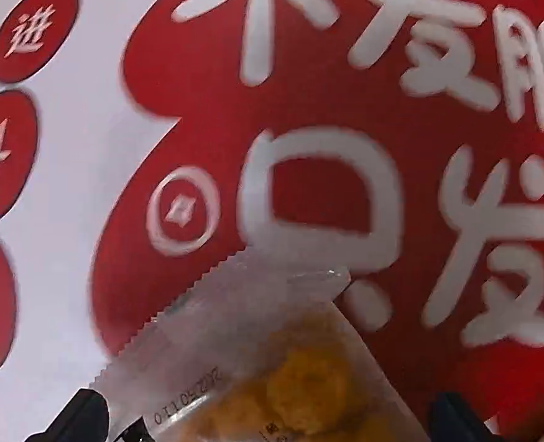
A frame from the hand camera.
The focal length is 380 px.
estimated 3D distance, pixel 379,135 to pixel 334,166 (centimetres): 2.2
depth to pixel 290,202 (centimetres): 13.6
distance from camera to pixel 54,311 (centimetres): 13.2
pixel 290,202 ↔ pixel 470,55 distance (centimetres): 10.8
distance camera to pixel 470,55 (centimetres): 14.3
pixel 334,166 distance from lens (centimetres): 13.7
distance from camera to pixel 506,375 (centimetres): 12.5
